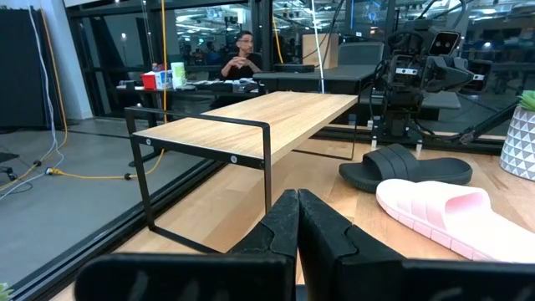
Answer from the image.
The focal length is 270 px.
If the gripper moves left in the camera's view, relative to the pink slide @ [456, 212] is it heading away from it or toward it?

away from it

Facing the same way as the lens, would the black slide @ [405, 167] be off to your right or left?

right

